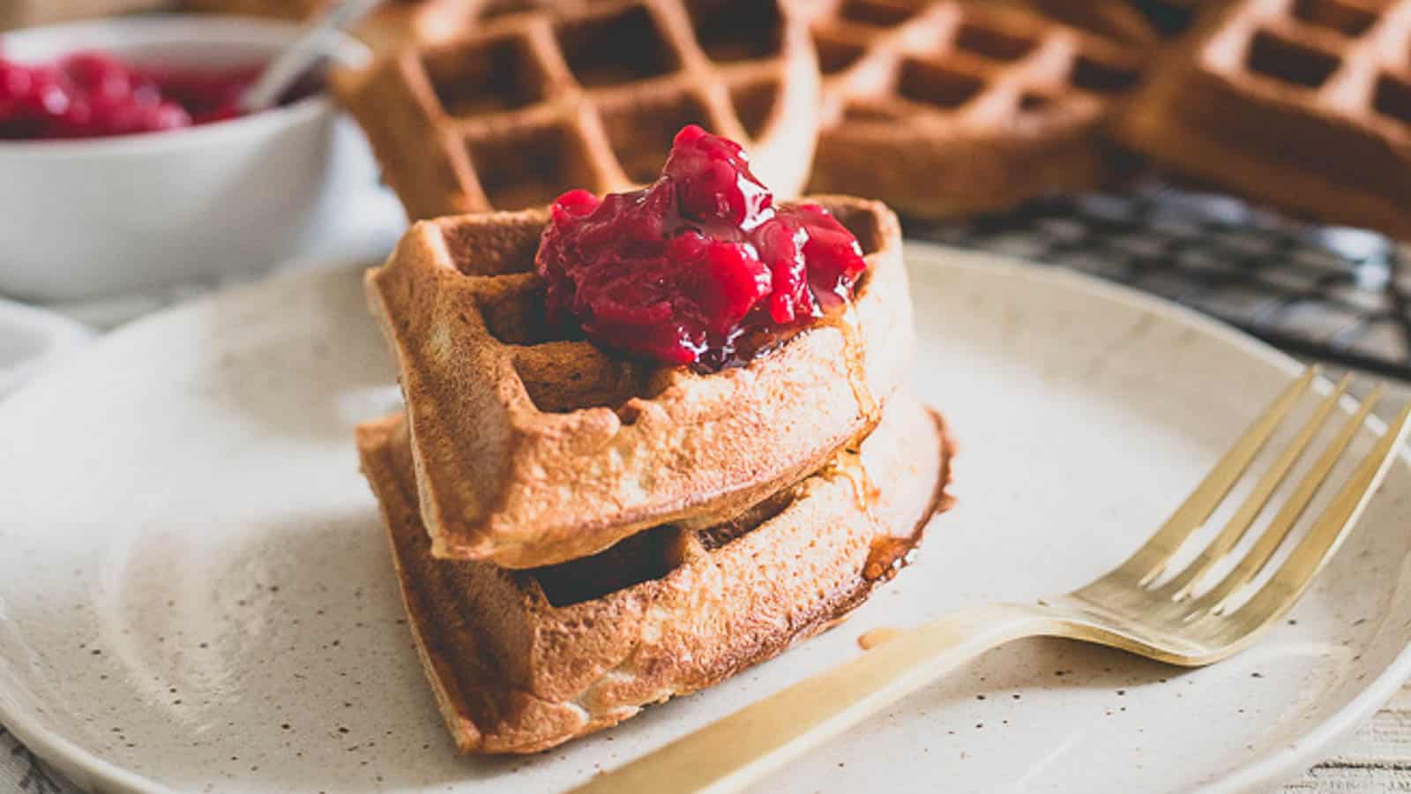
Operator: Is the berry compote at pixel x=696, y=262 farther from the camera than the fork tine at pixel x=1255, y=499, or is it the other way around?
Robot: The fork tine
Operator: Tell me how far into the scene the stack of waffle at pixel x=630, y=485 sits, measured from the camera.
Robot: 0.295 m
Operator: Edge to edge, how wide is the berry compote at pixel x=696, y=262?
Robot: 0.048 m
